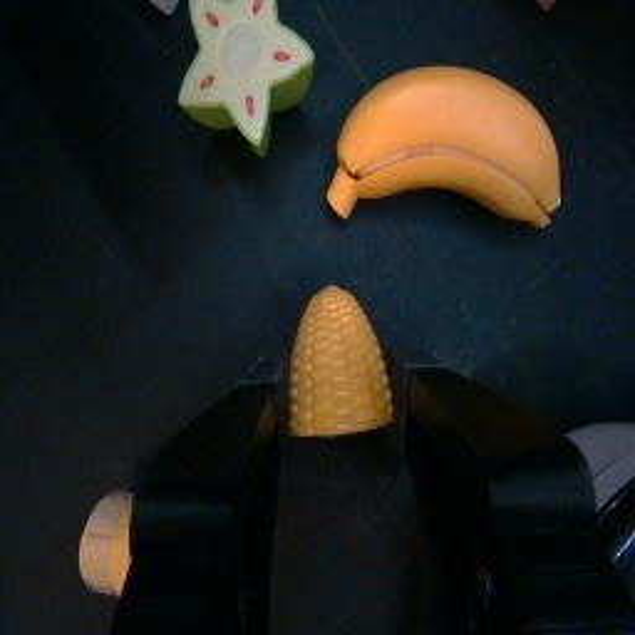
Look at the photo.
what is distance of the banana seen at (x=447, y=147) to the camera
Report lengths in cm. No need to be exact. 14 cm.
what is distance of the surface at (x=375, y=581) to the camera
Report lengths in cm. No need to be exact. 16 cm.
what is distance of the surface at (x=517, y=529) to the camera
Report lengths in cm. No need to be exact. 7 cm.
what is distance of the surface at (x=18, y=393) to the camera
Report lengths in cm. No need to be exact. 16 cm.
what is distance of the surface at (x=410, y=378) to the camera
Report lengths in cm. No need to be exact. 11 cm.
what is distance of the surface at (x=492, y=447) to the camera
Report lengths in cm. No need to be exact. 8 cm.
